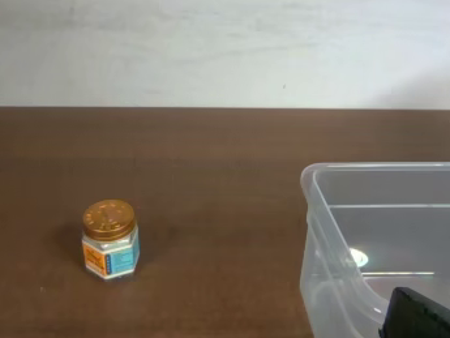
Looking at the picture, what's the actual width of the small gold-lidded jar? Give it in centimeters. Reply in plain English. Maybe 4.2 centimetres.
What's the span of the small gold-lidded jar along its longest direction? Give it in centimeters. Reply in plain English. 6.1 centimetres, roughly.
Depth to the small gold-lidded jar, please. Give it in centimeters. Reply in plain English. That's 31.7 centimetres.
